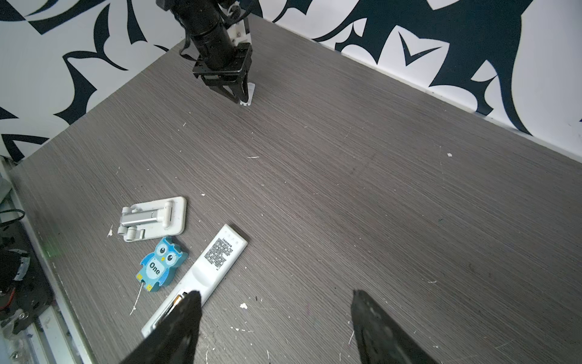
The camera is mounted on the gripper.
> If the camera had to face away from the grey-white folding stand near x=154, y=217, which way would it rotate, left or right?
[1] left
[2] right
2
> Sweeping your eyes across from the right edge, would the grey-white folding stand near x=154, y=217 be seen before or after the midpoint?
[1] before
[2] after
2
